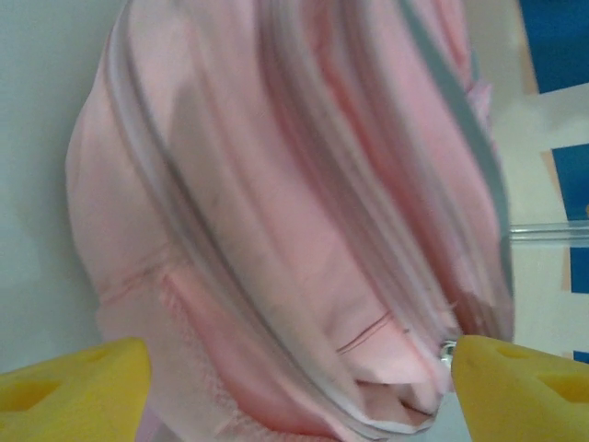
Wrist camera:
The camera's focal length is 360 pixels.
From the camera's point of view, which is nearer: pixel (446, 317) or pixel (17, 400)? Reply in plain English.
The closer one is pixel (17, 400).

pixel (146, 14) or pixel (540, 371) nearer to camera
Reply in plain English.
It looks like pixel (540, 371) is nearer.

How far from the camera would you say pixel (488, 343) is? I need it in metres. Roughly is fine. Reply in plain English.
0.08 meters or so.

Tell me if pixel (243, 241) is beyond 0.2 meters from the camera.
Nope

